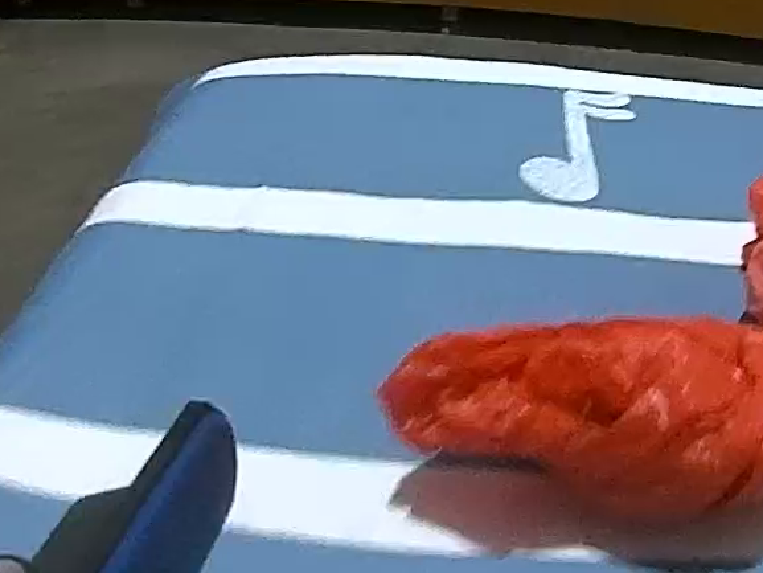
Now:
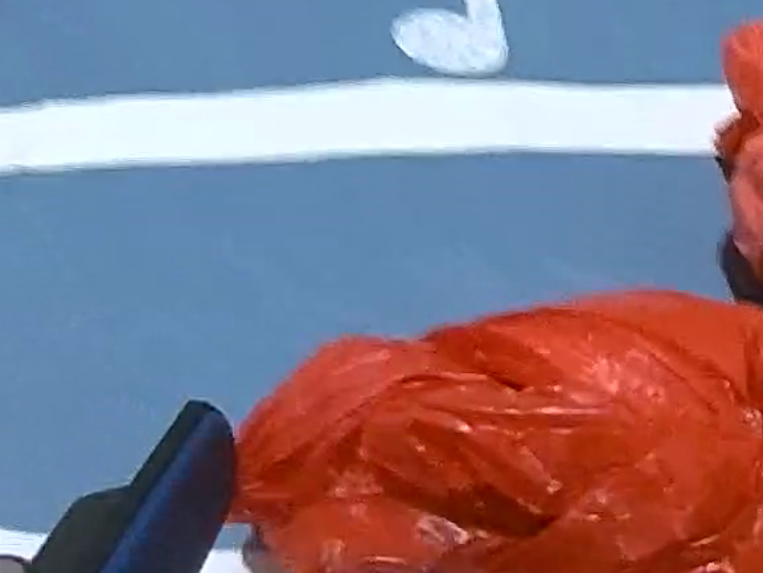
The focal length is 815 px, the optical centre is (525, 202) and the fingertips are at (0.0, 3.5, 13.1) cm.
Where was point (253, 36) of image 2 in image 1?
[413, 160]
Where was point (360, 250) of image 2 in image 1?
[498, 302]
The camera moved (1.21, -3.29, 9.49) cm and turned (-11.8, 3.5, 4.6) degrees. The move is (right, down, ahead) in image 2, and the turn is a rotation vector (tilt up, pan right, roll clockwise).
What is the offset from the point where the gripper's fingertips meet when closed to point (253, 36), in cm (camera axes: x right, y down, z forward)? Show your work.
Match in image 1: (413, 160)
Lens distortion: too large to triangulate
Depth by eye: about 23.9 cm
Right of the camera: about -8.4 cm
Down from the camera: about -5.1 cm
From the fingertips = (right, down, depth) - fingertips = (-8.4, -5.1, 23.9) - (0.0, 3.5, 13.1) = (-8.4, -8.6, 10.8) cm
Between the fingers? no
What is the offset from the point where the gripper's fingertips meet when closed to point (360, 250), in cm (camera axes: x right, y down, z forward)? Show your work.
Match in image 1: (498, 302)
Lens distortion: small
With the camera's turn undone = (498, 302) rotated by (11.8, -3.5, -4.6) degrees = (449, 138)
Disparity in y = 138 - 250 = -112 px
Pixels from centre = 138 - 202 = -64 px
Depth = (focal length * move down - pixels from centre * move ahead) / disparity = (815 * (-3.29) - (-64) * 9.49) / (-112) = (-2681.35 - (-607.36)) / (-112) = -2073.99 / (-112) = 18.5 cm
Right of the camera = (x - centre x) * depth / focal length = (360 - 525) * 18.5 / 815 = -3.7 cm
Down from the camera = (y - centre y) * depth / focal length = (250 - 202) * 18.5 / 815 = 1.1 cm
From the fingertips = (right, down, depth) - fingertips = (-3.7, 1.1, 18.5) - (0.0, 3.5, 13.1) = (-3.7, -2.4, 5.4) cm
Between the fingers? no
